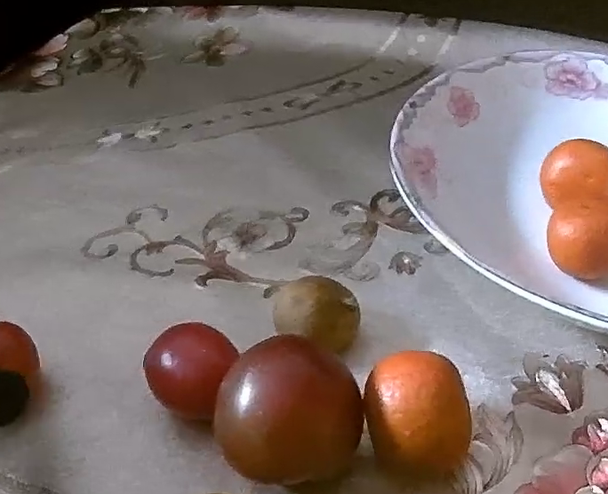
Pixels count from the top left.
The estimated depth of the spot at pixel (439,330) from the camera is 226 mm.
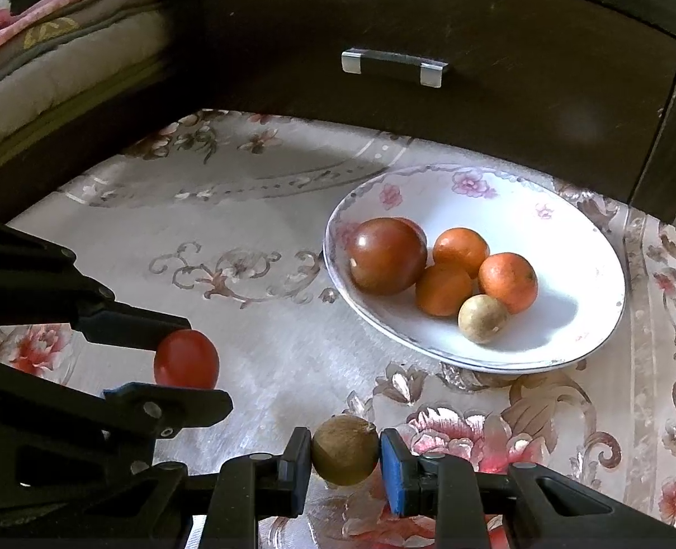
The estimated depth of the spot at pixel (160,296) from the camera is 259 mm.
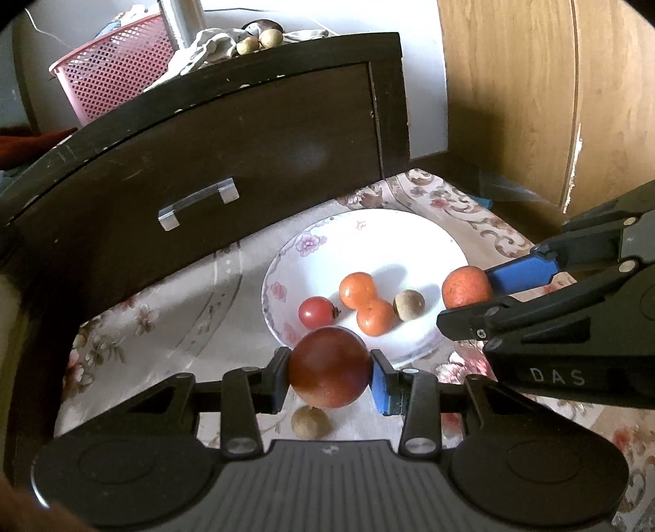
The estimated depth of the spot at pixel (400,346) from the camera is 233 mm.
